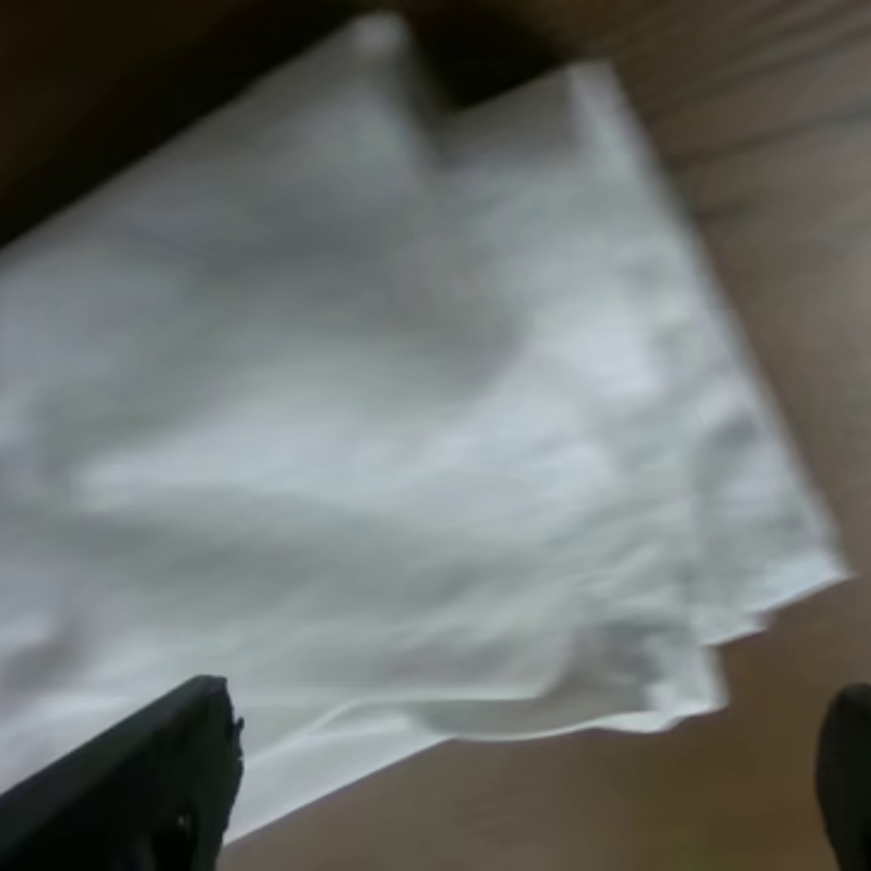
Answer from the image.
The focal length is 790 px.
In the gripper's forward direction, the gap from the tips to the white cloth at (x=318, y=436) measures 7.0 centimetres.
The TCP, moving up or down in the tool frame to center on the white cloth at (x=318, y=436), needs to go 0.5 centimetres up.
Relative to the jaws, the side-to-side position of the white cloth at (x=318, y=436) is 4.2 centimetres left.
